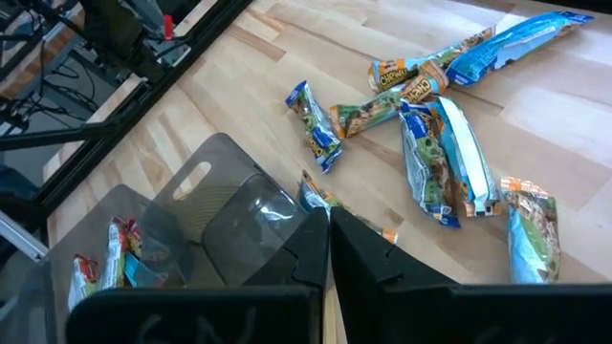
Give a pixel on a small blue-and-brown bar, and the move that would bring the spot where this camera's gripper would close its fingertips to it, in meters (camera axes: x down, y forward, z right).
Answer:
(316, 197), offset (0.010, 0.213, 0.002)

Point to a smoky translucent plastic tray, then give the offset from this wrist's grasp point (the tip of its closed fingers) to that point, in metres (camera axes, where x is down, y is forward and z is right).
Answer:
(229,206), offset (0.028, 0.283, -0.104)

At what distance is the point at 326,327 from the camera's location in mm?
281

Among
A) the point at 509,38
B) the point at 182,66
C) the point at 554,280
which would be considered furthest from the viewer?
the point at 182,66

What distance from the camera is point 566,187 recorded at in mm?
245

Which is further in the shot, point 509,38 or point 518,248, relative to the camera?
point 509,38

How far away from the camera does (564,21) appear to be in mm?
287

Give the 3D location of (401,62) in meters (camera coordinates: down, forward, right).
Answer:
(-0.118, 0.342, 0.107)

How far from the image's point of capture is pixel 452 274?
0.26 m

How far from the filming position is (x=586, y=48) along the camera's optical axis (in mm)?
285

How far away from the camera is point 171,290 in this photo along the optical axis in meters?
0.04

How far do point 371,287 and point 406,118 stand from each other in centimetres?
27.0

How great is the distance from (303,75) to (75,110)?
149.9cm

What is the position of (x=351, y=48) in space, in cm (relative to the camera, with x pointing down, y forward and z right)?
(-16.8, 42.9, 6.5)

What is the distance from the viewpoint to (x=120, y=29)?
0.51 m

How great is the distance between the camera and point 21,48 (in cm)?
133.2

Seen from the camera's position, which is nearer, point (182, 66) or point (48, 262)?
point (48, 262)

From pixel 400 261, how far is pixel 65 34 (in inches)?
64.75

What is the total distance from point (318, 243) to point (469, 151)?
0.766ft
